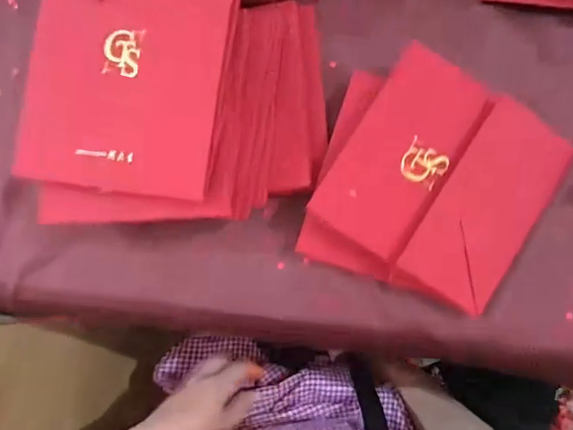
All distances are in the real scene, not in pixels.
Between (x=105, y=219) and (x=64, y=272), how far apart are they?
6.9 centimetres

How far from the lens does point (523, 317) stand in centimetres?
26.5

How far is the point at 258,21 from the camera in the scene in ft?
1.03

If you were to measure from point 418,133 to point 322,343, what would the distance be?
179mm

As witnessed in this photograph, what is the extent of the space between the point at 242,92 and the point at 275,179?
6.0cm

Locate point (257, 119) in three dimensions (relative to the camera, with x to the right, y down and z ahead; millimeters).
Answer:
(-16, -64, 306)

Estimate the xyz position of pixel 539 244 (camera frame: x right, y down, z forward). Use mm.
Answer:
(179, 21, 270)

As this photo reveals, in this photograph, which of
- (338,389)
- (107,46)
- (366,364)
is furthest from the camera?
(366,364)

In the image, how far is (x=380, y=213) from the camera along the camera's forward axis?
283 millimetres

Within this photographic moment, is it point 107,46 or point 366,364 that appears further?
point 366,364

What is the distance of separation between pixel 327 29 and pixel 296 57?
0.144ft

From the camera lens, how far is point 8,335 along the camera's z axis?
48.3 centimetres

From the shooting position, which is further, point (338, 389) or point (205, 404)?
point (338, 389)

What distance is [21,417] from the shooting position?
498mm

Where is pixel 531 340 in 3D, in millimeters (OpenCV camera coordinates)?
(170, 87, 261)

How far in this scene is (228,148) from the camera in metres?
0.30

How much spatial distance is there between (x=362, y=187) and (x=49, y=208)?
0.22 m

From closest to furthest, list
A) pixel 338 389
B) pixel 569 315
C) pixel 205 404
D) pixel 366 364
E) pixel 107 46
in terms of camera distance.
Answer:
pixel 569 315 < pixel 107 46 < pixel 205 404 < pixel 338 389 < pixel 366 364

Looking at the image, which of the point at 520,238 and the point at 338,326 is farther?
the point at 338,326

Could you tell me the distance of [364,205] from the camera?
287 millimetres

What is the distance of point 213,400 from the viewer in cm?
42.8

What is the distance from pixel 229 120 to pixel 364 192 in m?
0.10

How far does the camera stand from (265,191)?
31.0cm
